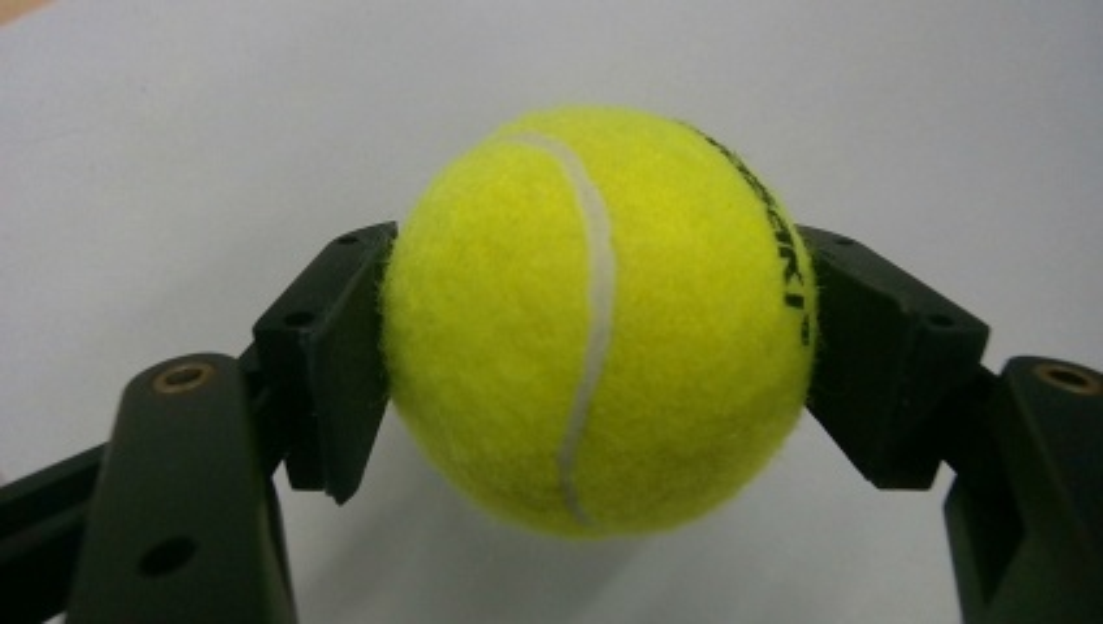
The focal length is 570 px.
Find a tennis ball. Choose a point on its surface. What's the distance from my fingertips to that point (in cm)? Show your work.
Where the fingertips would meet: at (576, 287), depth ≈ 10.8 cm
Tennis ball: at (599, 289), depth ≈ 7.4 cm
Ahead = object depth - fingertip depth = 7.4 - 10.8 = -3.4 cm
Right of the fingertips ≈ 0.2 cm
Down from the fingertips ≈ 0.2 cm
Straight-line distance = sqrt(ahead^2 + right^2 + down^2) = sqrt((-3.4)^2 + 0.2^2 + 0.2^2) = 3.4 cm
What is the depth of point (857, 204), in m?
0.181
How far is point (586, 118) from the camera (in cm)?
9.0
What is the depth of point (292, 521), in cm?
13.6
